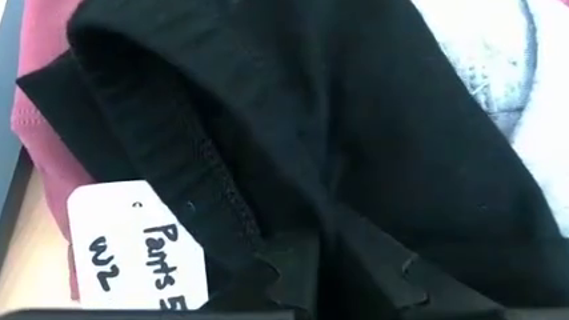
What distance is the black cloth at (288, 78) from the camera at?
4.2 inches
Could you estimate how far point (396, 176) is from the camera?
4.1 inches
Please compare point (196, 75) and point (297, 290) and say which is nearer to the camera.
point (297, 290)
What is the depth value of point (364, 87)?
4.2 inches
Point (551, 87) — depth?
4.4 inches
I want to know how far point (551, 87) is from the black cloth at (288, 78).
2.7 inches
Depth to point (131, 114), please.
4.3 inches
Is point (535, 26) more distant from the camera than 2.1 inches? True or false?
true
